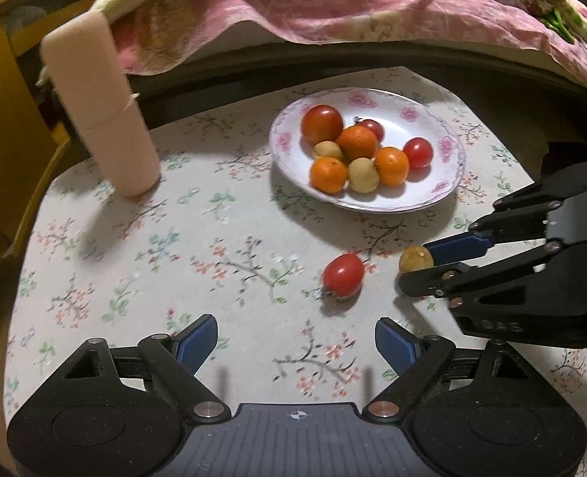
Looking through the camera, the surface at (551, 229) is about 0.102 m away.
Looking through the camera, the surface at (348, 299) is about 0.200 m away.
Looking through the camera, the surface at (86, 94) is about 0.165 m away.
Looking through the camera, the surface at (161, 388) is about 0.070 m away.
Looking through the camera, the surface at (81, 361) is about 0.070 m away.
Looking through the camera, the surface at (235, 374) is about 0.175 m away.
